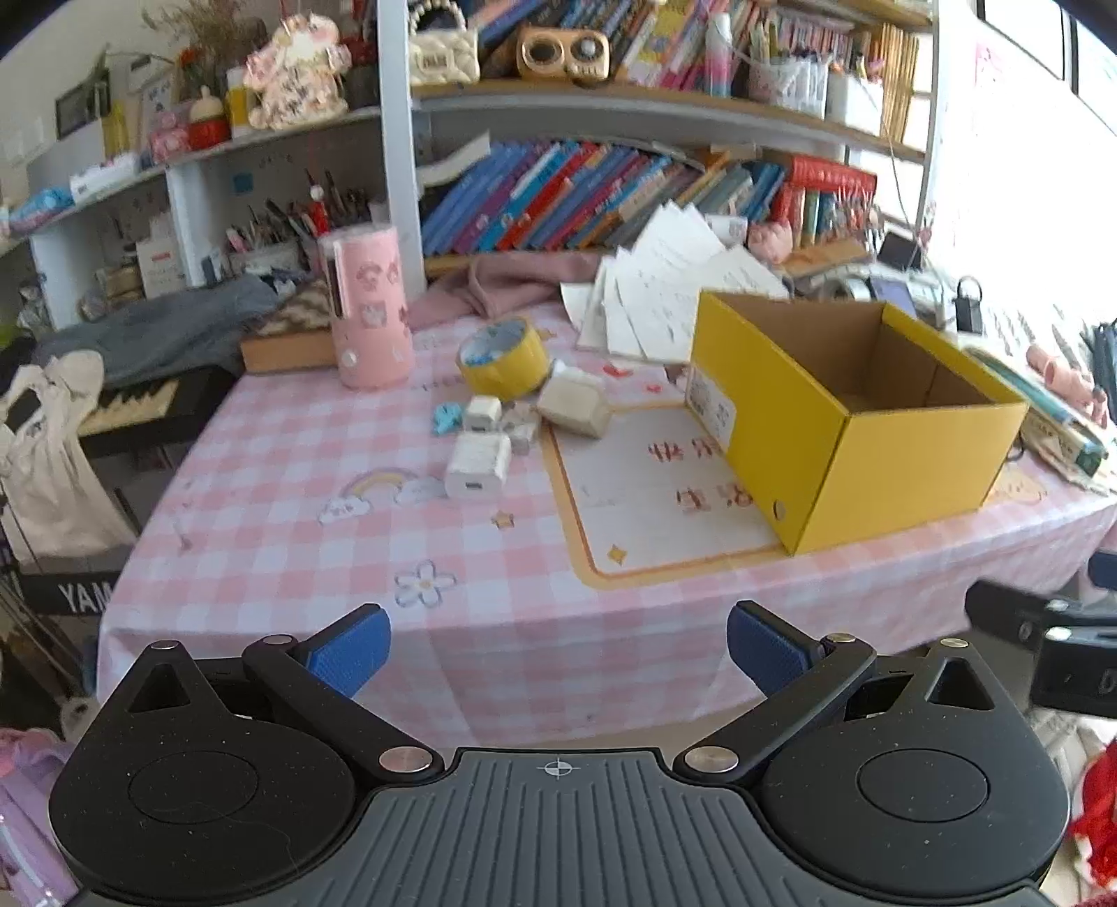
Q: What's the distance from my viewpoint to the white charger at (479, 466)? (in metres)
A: Somewhere near 0.382 metres.
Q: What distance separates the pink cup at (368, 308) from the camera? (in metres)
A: Close to 0.469 metres.
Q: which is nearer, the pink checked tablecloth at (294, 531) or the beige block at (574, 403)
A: The pink checked tablecloth is the nearer one.
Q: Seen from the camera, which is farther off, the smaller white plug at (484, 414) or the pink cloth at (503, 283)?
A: I think the pink cloth.
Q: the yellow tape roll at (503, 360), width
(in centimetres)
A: About 8.0 centimetres.
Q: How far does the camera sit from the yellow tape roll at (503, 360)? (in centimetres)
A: I'd say 45.4 centimetres.
